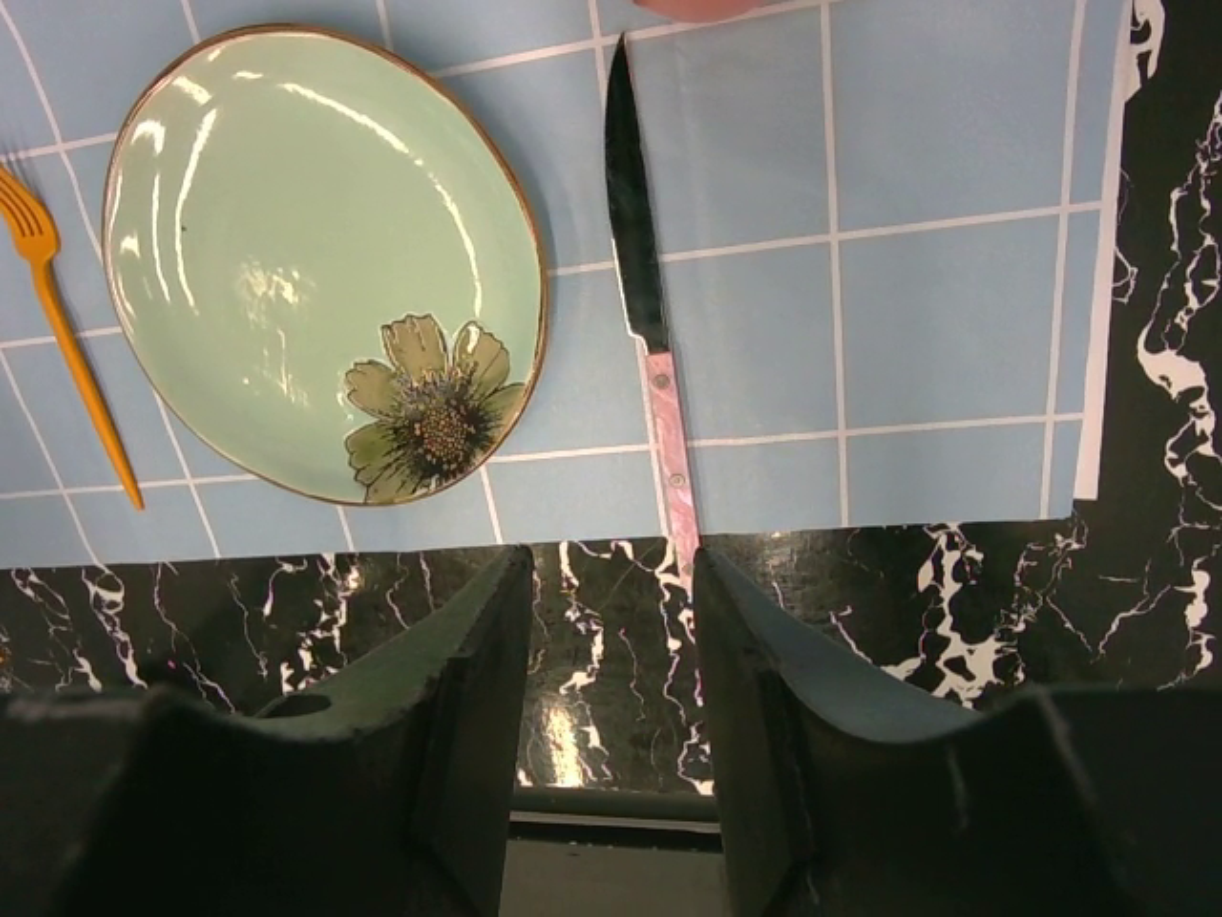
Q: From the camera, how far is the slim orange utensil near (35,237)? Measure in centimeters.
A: 34.6 centimeters
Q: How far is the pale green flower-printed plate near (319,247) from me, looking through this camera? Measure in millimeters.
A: 321 millimeters
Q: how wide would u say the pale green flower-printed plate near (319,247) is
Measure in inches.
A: 7.7 inches
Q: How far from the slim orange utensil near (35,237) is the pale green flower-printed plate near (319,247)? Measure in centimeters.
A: 14.7 centimeters
